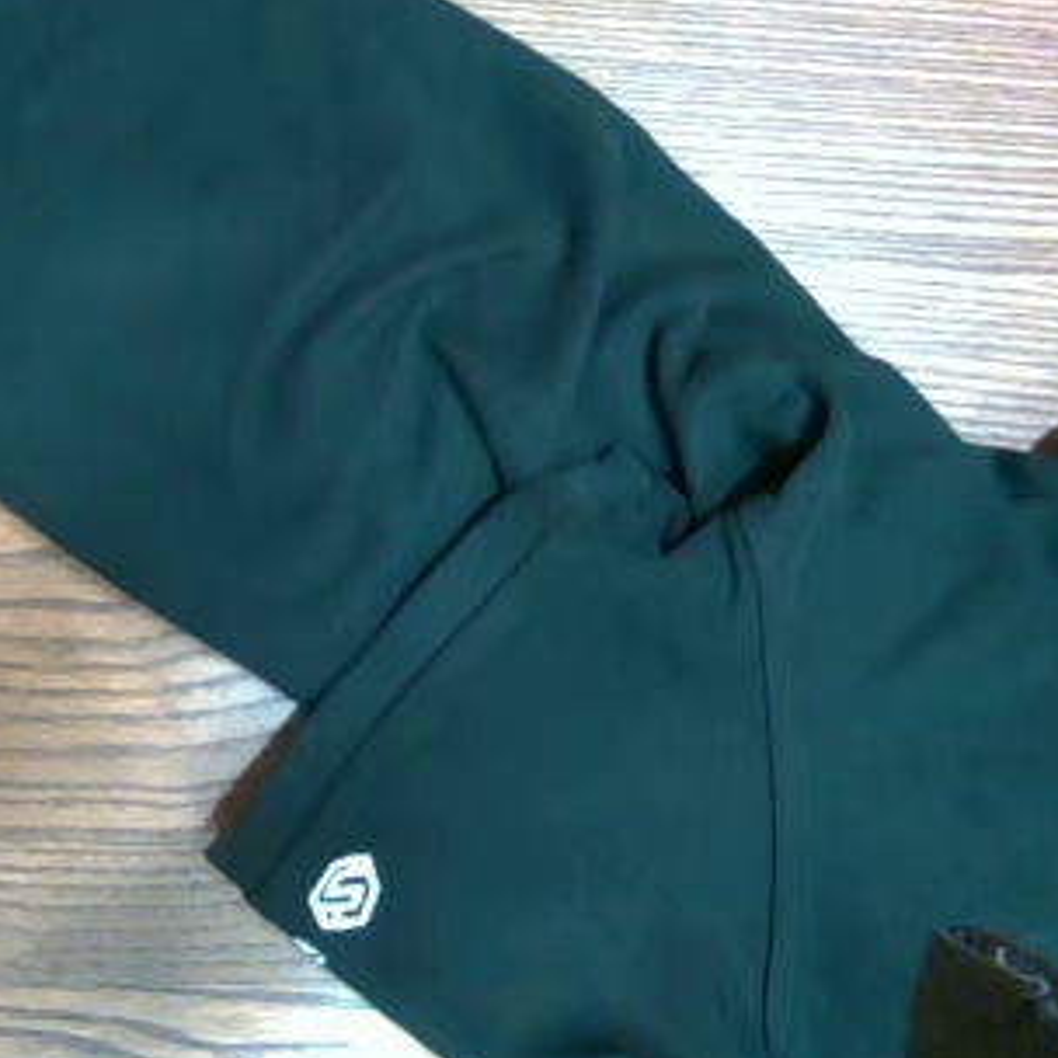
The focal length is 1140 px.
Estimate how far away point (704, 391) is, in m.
0.303
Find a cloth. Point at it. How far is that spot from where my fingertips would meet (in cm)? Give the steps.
Where the fingertips would meet: at (368, 967), depth ≈ 9.5 cm
Cloth: at (308, 321), depth ≈ 29.8 cm
Forward = object depth − fingertip depth = 29.8 − 9.5 = 20.3 cm
Right of the fingertips ≈ -1.8 cm
Down from the fingertips ≈ -9.8 cm
Total distance = √(forward² + right² + down²) = √(20.3² + (-1.8)² + (-9.8)²) = 22.6 cm
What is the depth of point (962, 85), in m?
0.316
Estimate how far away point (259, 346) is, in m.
0.296
